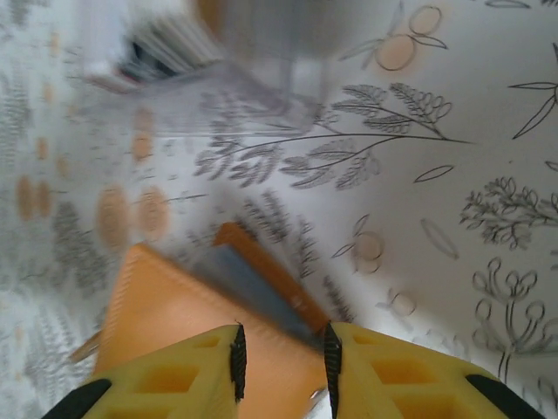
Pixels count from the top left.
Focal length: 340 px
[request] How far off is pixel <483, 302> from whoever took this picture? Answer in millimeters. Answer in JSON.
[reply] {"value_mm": 92}
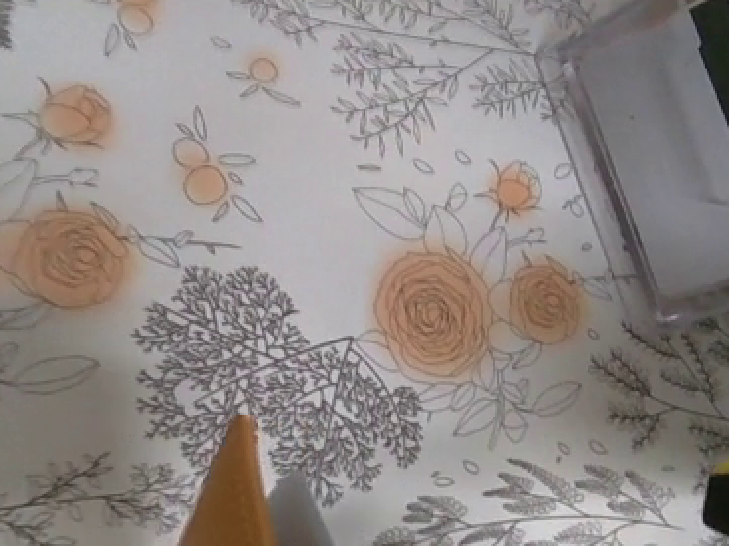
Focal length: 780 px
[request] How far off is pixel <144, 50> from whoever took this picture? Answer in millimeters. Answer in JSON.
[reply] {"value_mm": 220}
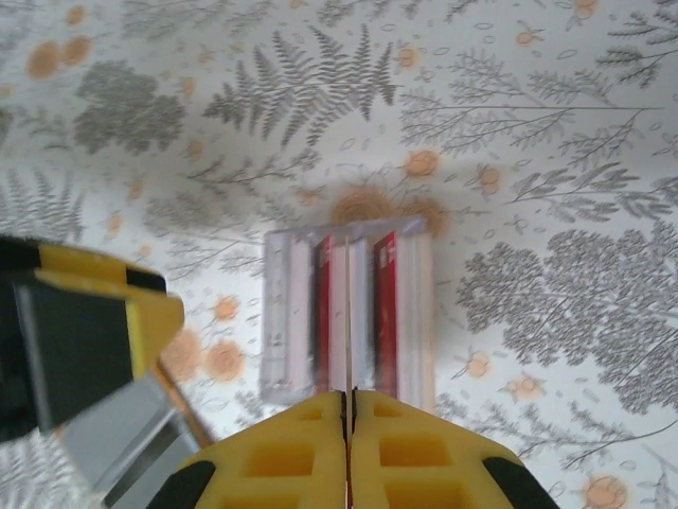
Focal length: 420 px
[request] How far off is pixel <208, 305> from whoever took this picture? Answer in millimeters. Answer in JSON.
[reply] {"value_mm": 313}
